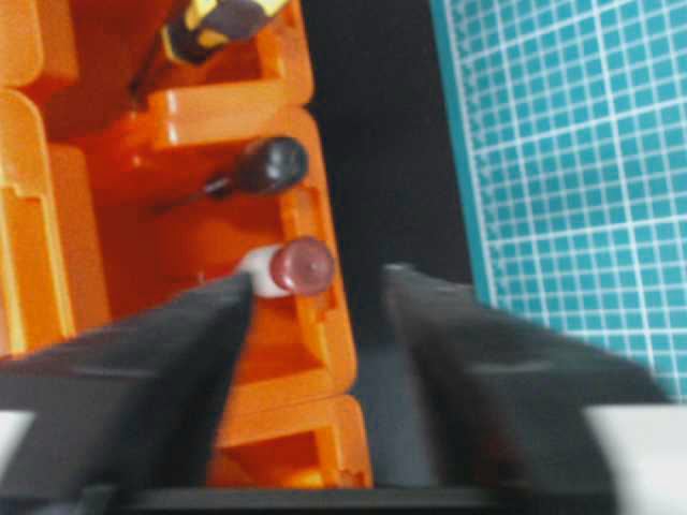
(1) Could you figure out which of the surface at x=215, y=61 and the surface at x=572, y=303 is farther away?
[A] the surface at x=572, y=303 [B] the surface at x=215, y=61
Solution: [A]
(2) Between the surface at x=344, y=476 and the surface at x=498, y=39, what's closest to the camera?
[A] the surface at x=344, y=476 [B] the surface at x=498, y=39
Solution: [A]
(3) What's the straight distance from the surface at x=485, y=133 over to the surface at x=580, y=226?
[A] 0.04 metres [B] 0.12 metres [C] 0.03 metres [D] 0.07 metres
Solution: [D]
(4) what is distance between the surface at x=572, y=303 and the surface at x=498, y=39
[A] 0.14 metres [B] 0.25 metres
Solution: [A]
